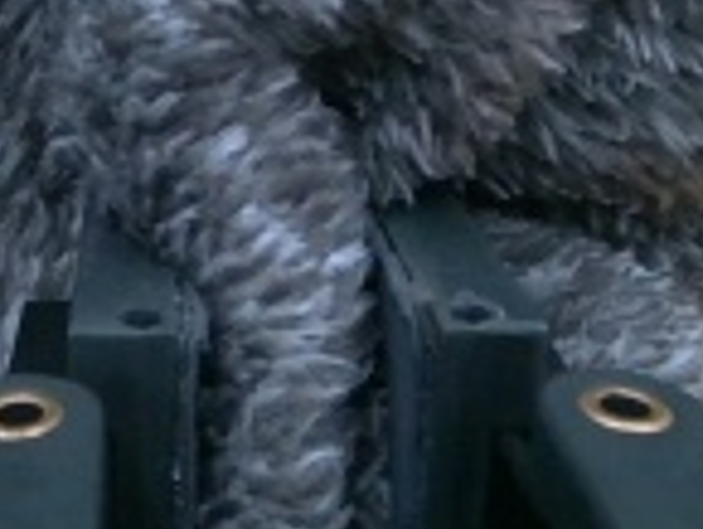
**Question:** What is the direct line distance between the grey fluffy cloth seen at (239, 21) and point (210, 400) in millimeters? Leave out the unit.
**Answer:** 30

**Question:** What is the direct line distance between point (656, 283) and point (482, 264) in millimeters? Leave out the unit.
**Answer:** 25

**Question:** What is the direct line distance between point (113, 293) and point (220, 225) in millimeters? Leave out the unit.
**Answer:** 10

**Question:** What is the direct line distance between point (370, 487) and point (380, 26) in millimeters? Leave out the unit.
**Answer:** 37

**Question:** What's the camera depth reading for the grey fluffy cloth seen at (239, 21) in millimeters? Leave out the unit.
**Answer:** 80

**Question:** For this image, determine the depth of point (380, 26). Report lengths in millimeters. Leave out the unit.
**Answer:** 82

